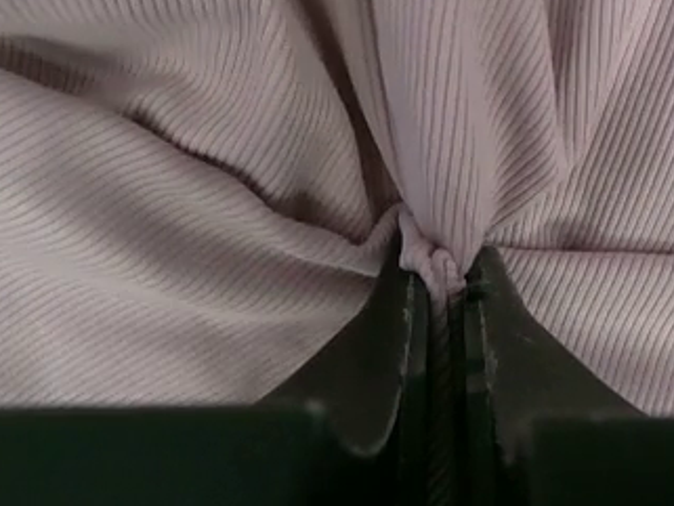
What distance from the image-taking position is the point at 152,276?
143mm

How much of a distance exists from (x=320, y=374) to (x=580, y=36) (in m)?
0.070

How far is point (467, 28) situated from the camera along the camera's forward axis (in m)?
0.120

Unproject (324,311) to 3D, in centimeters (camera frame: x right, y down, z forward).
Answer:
(-0.2, 1.0, 14.2)

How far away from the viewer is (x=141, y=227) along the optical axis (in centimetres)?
14.4

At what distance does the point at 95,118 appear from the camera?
140 mm

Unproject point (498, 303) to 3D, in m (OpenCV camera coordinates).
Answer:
(0.022, 0.007, 0.112)

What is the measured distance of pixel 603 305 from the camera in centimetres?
13.7

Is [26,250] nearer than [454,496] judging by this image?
No

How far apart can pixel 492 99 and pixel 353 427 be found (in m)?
0.068

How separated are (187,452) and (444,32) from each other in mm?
97

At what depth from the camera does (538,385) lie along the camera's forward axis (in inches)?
3.31

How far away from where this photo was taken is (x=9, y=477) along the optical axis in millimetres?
36

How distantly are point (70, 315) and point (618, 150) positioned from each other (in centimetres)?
9.9

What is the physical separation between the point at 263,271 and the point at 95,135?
0.116 ft

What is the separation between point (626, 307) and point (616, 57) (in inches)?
1.71

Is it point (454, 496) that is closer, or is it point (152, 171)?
point (454, 496)

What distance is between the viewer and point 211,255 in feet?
0.472

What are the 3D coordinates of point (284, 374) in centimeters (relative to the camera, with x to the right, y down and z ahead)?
(-0.9, 2.1, 14.9)

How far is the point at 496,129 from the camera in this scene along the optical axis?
0.418 feet

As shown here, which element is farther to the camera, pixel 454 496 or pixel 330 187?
pixel 330 187
